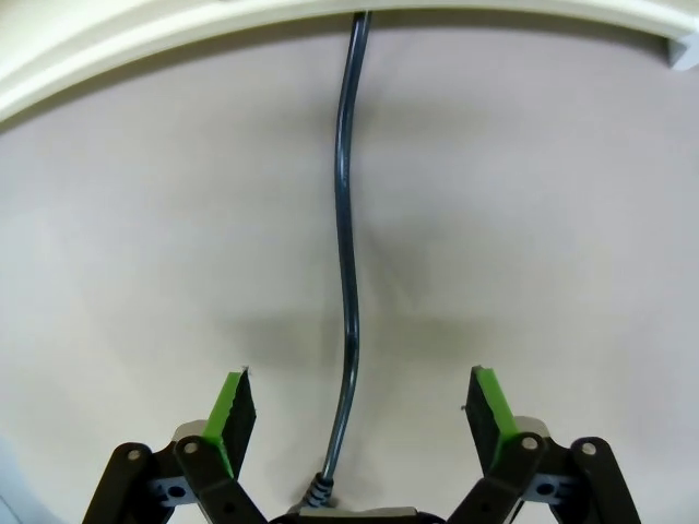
Query: Which of these is closer to the viewer: the surface at 295,169 or the surface at 497,405?
[a] the surface at 295,169
[b] the surface at 497,405
Result: b
Query: What's the camera's distance to the surface at 684,219?
[a] 8.3 cm
[b] 26.8 cm
[c] 4.6 cm
[d] 14.9 cm
Result: d
Query: Pick the farther one: the surface at 9,250 or the surface at 335,134.
[a] the surface at 9,250
[b] the surface at 335,134
Result: a
Query: I'd like the distance from the camera to the surface at 327,352.
[a] 8.2 cm
[b] 19.3 cm
[c] 5.4 cm
[d] 12.6 cm
Result: b
Query: what depth is the surface at 95,262 at
[a] 11.4 cm
[b] 20.0 cm
[c] 6.5 cm
Result: b
Query: Please compute the straight-line distance between the surface at 684,219 and the surface at 327,352.
[a] 19.8 cm
[b] 3.6 cm
[c] 6.4 cm
[d] 11.2 cm
Result: a
